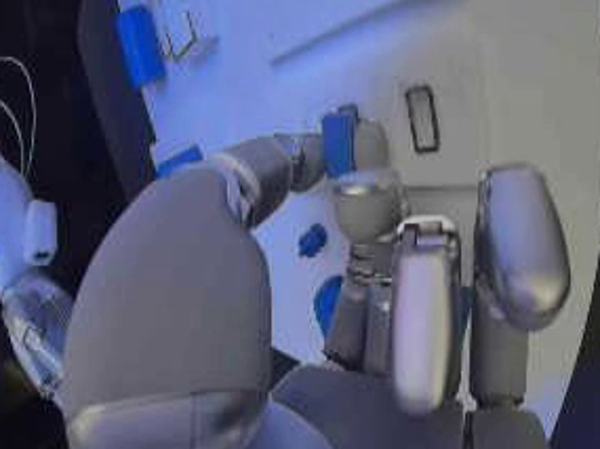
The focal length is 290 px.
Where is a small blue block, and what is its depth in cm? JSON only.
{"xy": [137, 32], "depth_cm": 20.5}
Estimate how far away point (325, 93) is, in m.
0.138
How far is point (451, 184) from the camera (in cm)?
11.3
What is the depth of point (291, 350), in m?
0.271
